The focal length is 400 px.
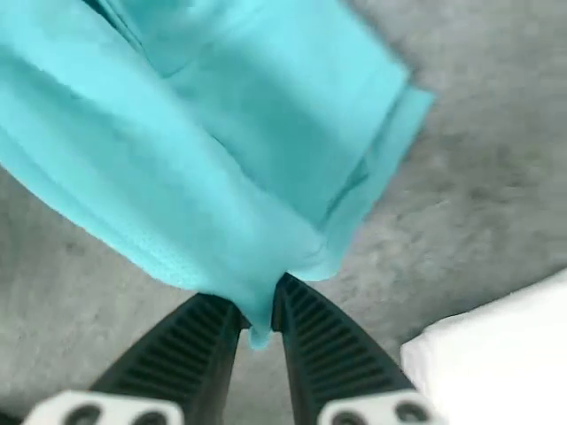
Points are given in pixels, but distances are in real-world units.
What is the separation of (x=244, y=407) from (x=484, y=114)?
0.803ft

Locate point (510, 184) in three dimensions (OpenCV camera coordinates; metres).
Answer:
(0.133, -0.017, 0.244)

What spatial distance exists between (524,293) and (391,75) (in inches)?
6.46

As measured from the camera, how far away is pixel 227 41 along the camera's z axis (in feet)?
0.658

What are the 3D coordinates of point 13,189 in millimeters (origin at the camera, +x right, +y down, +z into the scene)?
(-160, -14, 229)

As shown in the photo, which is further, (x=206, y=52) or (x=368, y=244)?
(x=368, y=244)

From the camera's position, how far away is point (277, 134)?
212mm

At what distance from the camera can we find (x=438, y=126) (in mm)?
232

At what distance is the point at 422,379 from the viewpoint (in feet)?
0.857

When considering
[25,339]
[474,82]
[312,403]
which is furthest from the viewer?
[25,339]

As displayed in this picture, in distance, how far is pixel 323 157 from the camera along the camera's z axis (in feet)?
0.705

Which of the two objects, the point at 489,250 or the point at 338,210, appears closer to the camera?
the point at 338,210

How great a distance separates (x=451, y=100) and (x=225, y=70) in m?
0.127

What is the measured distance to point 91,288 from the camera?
0.815 ft

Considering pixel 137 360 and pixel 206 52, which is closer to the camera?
pixel 137 360

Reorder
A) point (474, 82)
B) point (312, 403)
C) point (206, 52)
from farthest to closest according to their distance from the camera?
point (474, 82)
point (206, 52)
point (312, 403)

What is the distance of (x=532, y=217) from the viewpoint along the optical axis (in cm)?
25.2

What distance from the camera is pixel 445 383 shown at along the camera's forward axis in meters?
0.254

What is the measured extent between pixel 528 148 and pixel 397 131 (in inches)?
3.36

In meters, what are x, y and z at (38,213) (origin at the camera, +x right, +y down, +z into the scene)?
(-0.148, 0.000, 0.234)

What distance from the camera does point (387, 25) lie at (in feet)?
0.704

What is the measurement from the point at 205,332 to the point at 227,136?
0.130 meters

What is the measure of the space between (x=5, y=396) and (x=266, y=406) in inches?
6.88
